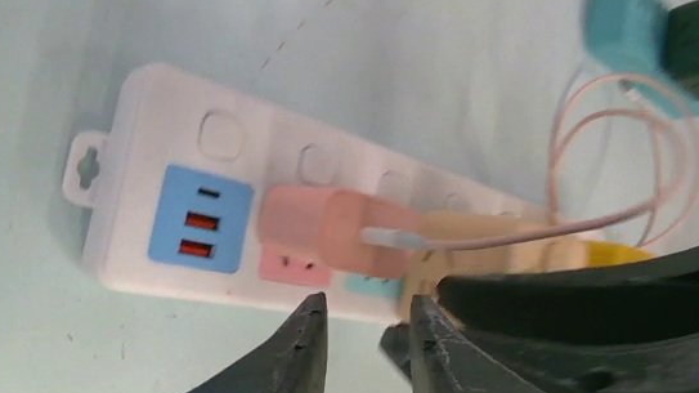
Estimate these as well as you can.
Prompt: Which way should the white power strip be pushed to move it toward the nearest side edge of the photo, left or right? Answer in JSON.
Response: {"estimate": "left"}

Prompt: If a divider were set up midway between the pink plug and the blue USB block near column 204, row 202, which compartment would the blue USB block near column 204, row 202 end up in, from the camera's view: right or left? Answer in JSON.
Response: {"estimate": "left"}

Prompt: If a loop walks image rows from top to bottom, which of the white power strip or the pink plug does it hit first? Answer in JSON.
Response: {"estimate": "the white power strip"}

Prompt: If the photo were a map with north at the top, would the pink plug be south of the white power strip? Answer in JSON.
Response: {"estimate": "yes"}

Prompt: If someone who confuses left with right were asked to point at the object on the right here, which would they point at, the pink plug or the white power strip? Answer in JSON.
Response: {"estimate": "the white power strip"}

